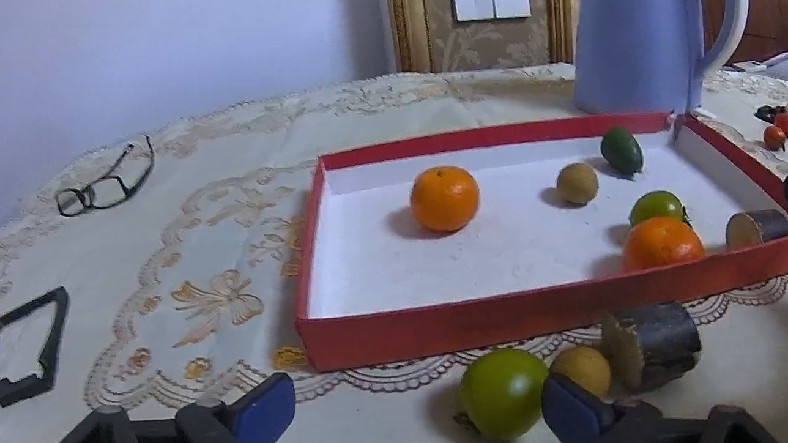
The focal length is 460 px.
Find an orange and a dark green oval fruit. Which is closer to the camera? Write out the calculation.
Orange: at (445, 198), depth ≈ 27.3 cm
Dark green oval fruit: at (621, 151), depth ≈ 32.1 cm
Comparison: 27.3 < 32.1
Closer: orange
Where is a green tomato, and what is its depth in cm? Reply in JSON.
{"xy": [503, 394], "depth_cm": 15.9}
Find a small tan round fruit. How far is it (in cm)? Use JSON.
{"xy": [578, 183], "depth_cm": 29.1}
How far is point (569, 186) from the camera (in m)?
0.29
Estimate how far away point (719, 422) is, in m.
0.08
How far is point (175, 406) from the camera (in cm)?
19.7
